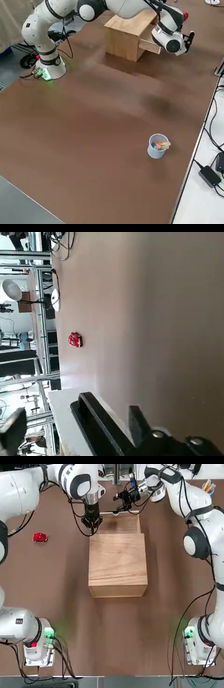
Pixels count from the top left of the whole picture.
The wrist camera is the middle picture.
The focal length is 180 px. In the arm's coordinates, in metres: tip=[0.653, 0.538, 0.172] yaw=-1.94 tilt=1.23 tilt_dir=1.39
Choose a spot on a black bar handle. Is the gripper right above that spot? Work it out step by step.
Black bar handle: at (101, 423)
Going straight down, the gripper lands at: (220, 375)
Gap right in the picture: about -0.006 m
Gap up in the picture: about -0.028 m
Picture right, in the arm's axes = (cos(yaw), sin(yaw)) = (cos(-1.94), sin(-1.94)) = (-0.361, -0.933)
Picture up, in the arm's axes = (-sin(yaw), cos(yaw)) = (0.933, -0.361)
Move = gap right * picture right + gap up * picture up = -0.006 * (-0.361, -0.933) + (-0.028) * (0.933, -0.361) = (-0.024, 0.016) m
Target = tip + move = (0.653, 0.538) + (-0.024, 0.016) = (0.629, 0.554) m
Distance to move = sqrt((-0.024)^2 + 0.016^2) = 0.029 m
Lined up (within 0.02 m)? 0.029 >= 0.02, so no
